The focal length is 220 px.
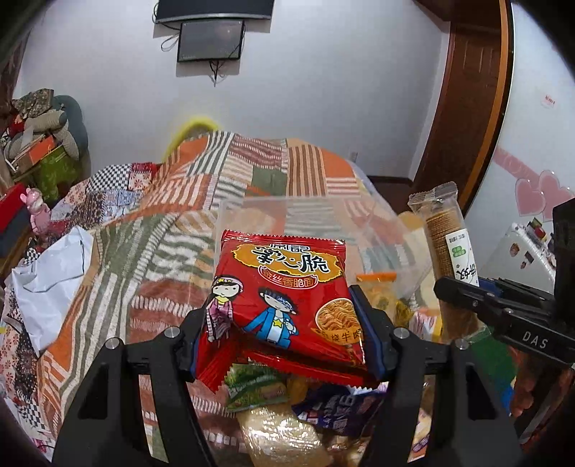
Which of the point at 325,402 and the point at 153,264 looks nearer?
the point at 325,402

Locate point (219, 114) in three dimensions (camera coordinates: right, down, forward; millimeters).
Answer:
(-459, -793, 1286)

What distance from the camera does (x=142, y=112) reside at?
1.07 meters

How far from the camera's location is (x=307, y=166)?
0.70 m

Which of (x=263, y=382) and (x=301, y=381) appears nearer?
(x=301, y=381)

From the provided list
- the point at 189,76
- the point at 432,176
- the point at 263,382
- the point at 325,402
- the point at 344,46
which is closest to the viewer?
the point at 325,402

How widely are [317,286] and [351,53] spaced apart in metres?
1.80

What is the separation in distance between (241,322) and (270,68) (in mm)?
1564

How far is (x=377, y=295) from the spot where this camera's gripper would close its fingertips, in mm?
118

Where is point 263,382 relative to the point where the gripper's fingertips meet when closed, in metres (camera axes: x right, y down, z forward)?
(-0.021, 0.096, 0.028)

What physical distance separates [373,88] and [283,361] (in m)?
1.95

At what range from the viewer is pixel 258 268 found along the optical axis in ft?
0.38

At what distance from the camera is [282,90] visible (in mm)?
1299

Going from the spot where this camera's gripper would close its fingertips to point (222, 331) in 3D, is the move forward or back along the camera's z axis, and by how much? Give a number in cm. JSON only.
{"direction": "back", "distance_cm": 4.5}

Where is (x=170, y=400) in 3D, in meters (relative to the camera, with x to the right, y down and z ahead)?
(-0.033, 0.048, 0.042)

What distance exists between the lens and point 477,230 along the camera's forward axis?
3.199 ft

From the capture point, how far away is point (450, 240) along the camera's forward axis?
0.444ft

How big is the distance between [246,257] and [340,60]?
173.2 centimetres

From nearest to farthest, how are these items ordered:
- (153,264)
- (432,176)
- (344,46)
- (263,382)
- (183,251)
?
1. (263,382)
2. (153,264)
3. (183,251)
4. (344,46)
5. (432,176)

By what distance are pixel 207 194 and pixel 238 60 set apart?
1.17 meters

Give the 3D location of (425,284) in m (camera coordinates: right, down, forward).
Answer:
(0.224, 0.086, 0.303)

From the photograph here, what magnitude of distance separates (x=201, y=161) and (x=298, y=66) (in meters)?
1.17

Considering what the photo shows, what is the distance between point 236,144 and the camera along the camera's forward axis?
650 mm

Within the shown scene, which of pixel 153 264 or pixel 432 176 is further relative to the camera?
pixel 432 176

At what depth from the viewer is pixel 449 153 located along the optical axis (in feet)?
5.16

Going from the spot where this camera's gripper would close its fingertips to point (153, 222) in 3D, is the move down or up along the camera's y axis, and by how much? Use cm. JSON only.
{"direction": "up", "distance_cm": 5.1}

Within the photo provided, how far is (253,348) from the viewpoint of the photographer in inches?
3.39
